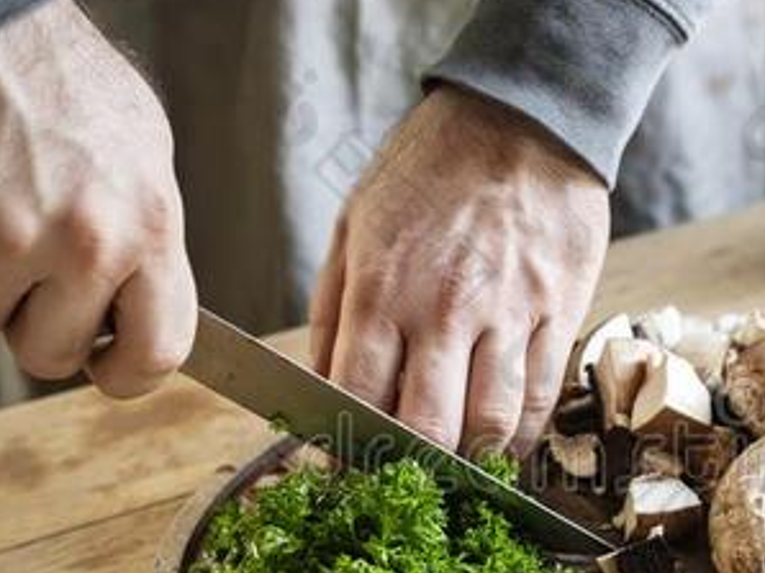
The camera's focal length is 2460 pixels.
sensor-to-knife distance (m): 0.95
